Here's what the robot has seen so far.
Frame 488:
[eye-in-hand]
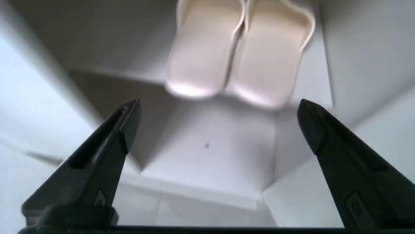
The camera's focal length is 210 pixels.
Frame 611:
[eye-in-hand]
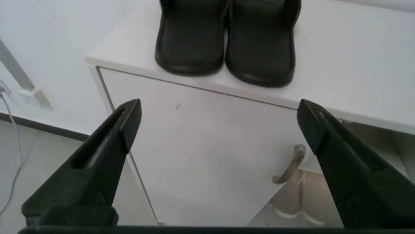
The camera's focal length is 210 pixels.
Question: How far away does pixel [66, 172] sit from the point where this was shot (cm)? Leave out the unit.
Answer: 7.2

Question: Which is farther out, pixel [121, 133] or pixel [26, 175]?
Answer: pixel [26, 175]

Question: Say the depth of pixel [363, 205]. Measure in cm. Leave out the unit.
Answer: 7.4

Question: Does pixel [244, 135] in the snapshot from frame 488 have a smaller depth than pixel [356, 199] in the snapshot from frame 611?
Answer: nope

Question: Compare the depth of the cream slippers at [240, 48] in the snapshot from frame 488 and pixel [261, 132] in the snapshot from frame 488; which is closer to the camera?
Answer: cream slippers at [240, 48] in the snapshot from frame 488

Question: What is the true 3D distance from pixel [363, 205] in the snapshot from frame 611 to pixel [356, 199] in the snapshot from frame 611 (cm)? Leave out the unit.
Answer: 0.4

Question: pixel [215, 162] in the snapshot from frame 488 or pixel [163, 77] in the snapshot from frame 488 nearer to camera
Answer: pixel [163, 77] in the snapshot from frame 488

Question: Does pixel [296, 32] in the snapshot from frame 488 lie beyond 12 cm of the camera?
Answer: yep

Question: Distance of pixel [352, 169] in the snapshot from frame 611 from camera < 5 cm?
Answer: nope

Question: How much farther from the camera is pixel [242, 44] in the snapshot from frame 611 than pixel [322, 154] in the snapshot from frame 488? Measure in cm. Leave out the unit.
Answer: 13.5

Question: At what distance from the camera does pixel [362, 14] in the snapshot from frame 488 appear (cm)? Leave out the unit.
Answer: 21.8

